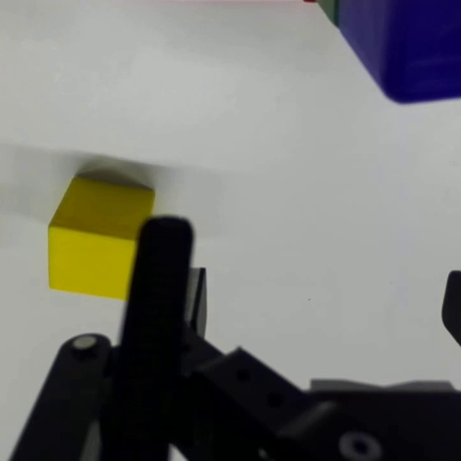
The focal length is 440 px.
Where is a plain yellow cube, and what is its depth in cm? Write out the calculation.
Pixel: (104, 210)
Edges: (87, 293), (106, 183)
Size in the image = √((106 − 87)² + (293 − 183)²) = 112 px
Real size ≈ 6.6 cm
Depth = focal length × real size / size in the image = 440 × 6.6 / 112 = 25.9 cm
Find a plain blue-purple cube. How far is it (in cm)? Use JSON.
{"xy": [442, 48], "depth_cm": 7.6}
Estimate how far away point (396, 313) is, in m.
0.354
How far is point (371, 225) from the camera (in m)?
0.295
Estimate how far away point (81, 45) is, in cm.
21.8
